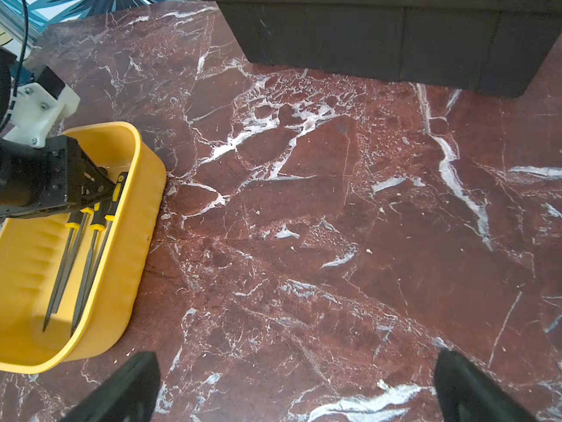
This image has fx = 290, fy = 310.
- Give me the side offset to the yellow storage box at pixel (x=3, y=339), measured from the fingertips. Give it in inches.
= left by 12.2
- How far in front of the tool tip does the yellow storage box at pixel (x=3, y=339) sit along the gripper's axis, ignoring sideways offset, in inches?
= 5.8
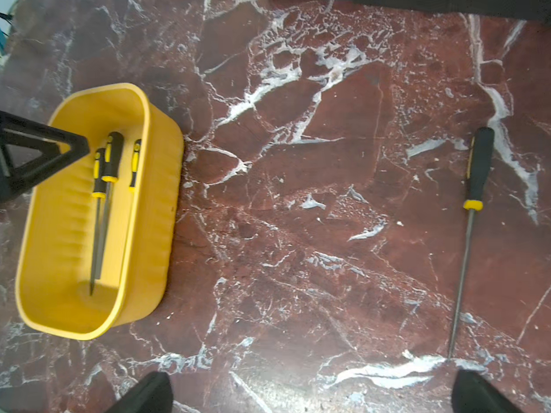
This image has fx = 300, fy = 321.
- Give me the side offset to the yellow storage box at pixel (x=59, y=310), measured from the fingertips. Give it in inches.
= left by 11.3
- How far in front of the tool tip does the yellow storage box sit along the gripper's axis, ignoring sideways offset, in inches?
= 7.6
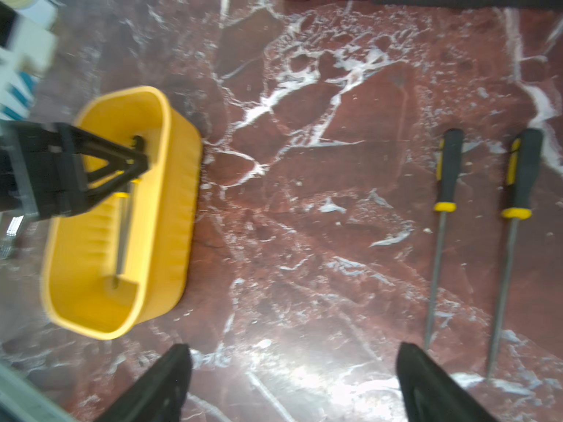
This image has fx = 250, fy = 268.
- Give me the side offset to the yellow storage box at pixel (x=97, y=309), measured from the fingertips. Give it in inches.
= left by 9.2
- How far in front of the tool tip does the yellow storage box sit along the gripper's axis, ignoring sideways offset, in inches?
= 5.9
